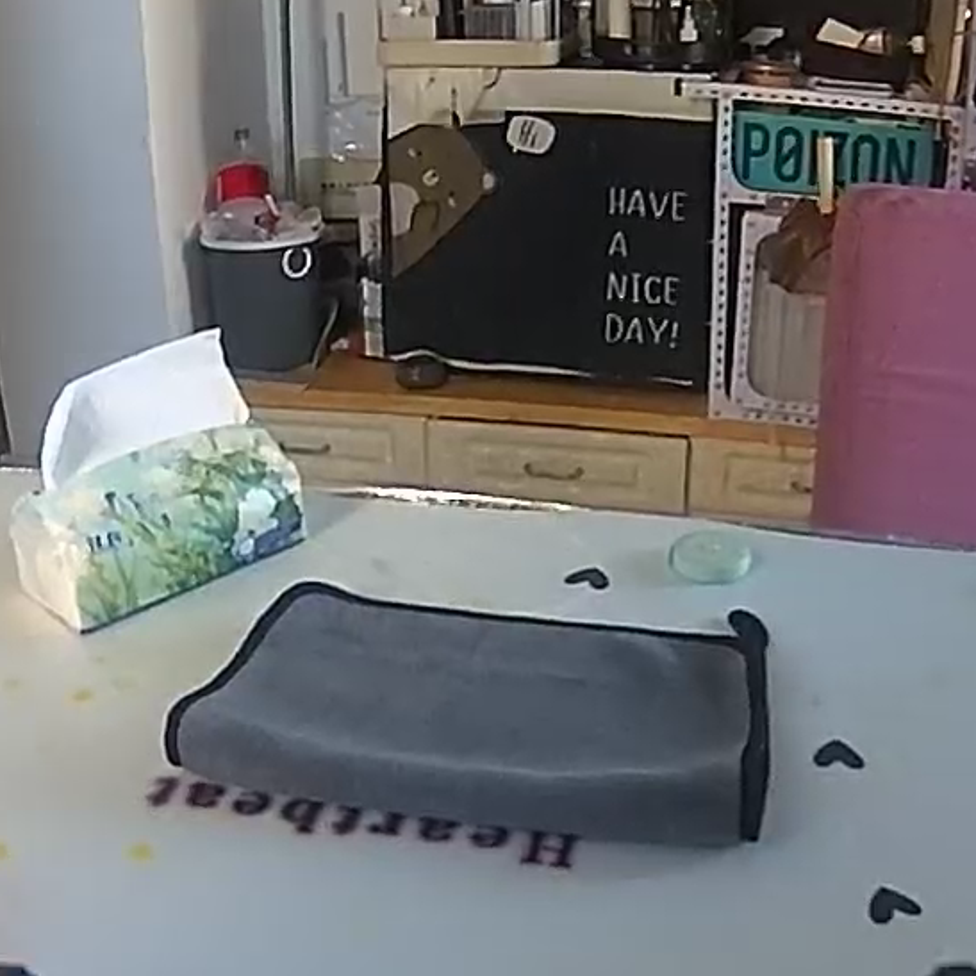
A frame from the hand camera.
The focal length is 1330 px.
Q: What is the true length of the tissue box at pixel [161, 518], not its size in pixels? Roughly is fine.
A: 19 centimeters
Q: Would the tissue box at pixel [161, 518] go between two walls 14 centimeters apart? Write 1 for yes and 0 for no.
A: 1
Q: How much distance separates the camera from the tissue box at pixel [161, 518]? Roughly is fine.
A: 80 centimeters
